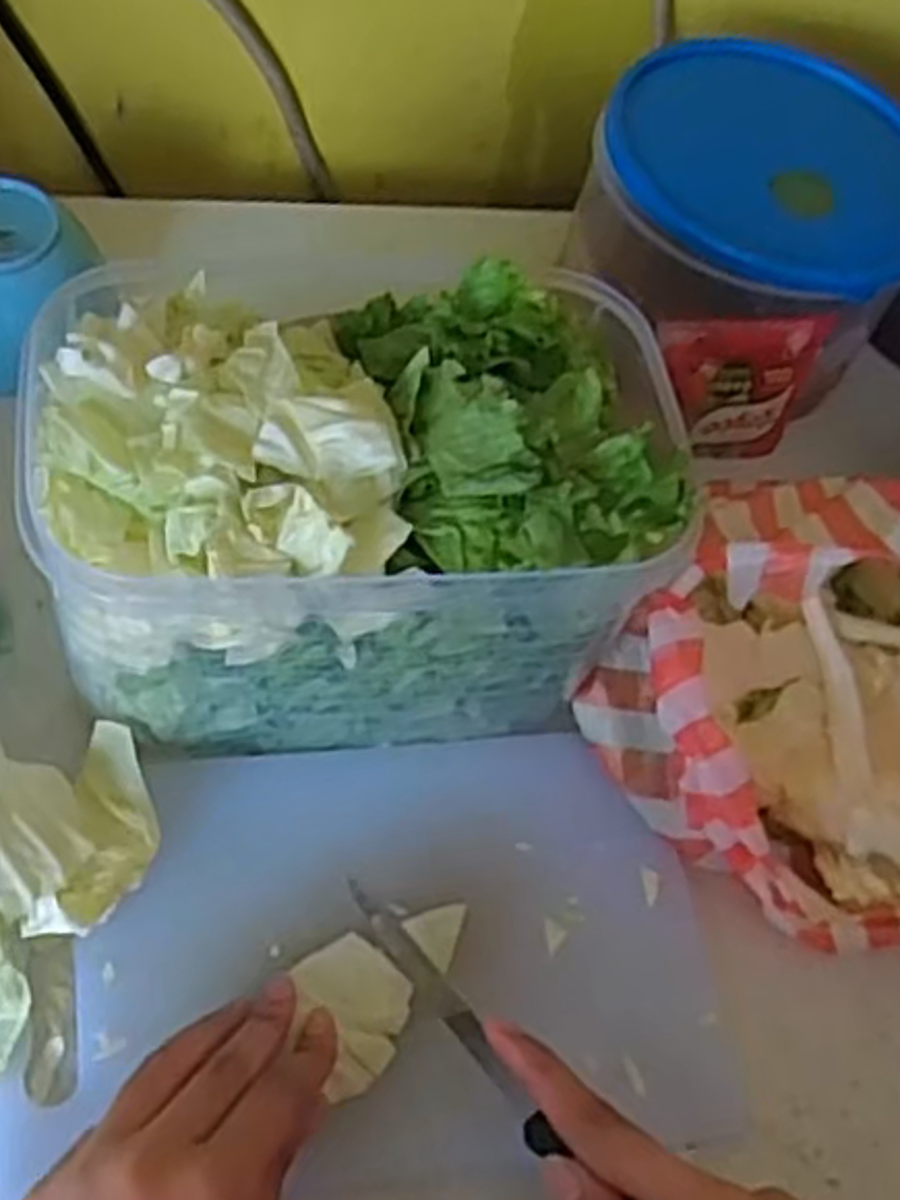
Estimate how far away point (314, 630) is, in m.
0.380
